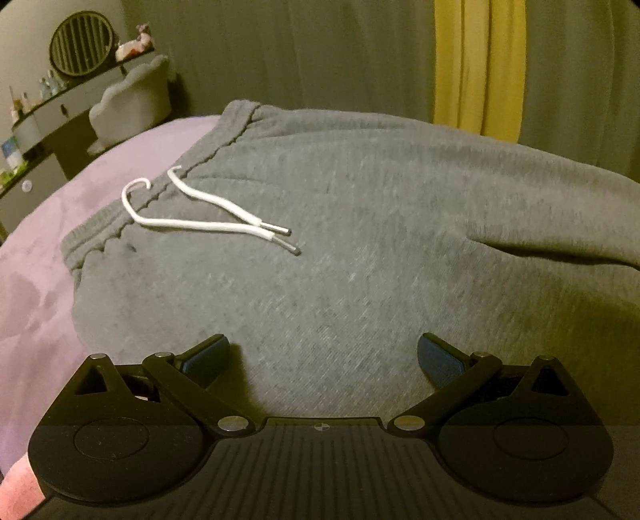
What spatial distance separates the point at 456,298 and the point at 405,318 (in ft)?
0.11

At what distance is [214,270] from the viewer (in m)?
0.20

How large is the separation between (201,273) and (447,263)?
0.538 feet

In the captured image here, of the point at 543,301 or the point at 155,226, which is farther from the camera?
the point at 155,226

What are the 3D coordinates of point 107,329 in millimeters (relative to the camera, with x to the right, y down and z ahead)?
(-147, 48, 165)

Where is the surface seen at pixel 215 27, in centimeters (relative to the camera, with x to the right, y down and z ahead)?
(-47.9, -108.0, 98.9)

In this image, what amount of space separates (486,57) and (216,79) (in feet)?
3.99

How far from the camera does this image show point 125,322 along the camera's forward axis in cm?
16.8

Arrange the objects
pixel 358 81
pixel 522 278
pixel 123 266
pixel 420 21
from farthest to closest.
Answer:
1. pixel 358 81
2. pixel 420 21
3. pixel 123 266
4. pixel 522 278

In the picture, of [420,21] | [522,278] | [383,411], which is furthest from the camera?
[420,21]

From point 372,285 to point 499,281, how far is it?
0.261ft

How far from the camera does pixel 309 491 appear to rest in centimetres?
4.1

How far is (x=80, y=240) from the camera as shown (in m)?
0.23

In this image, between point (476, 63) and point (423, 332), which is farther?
point (476, 63)

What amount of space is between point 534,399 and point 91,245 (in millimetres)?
335

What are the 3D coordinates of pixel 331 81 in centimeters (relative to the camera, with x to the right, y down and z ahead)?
(4.9, -69.8, 100.5)

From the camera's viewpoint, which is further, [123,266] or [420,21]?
[420,21]

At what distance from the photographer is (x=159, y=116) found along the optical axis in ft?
4.11

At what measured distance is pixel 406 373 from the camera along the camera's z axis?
133 mm

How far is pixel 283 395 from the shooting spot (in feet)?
0.44

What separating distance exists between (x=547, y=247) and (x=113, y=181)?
557 mm

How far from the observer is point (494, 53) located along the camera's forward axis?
655 millimetres

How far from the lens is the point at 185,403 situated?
66mm
